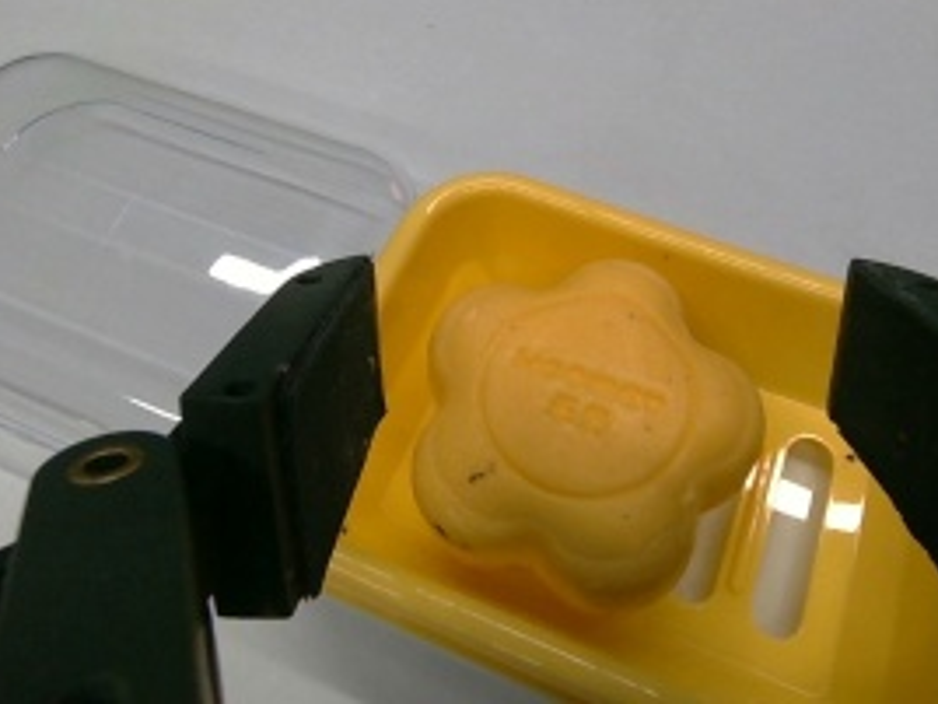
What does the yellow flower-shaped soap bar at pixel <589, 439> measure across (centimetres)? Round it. That'd be about 6 cm.
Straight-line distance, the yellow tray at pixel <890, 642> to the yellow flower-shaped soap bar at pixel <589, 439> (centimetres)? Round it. Looks like 7 cm.
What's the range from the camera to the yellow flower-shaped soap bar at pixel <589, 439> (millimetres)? Somewhere near 128 mm.
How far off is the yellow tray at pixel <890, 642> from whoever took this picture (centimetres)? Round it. About 14 cm.
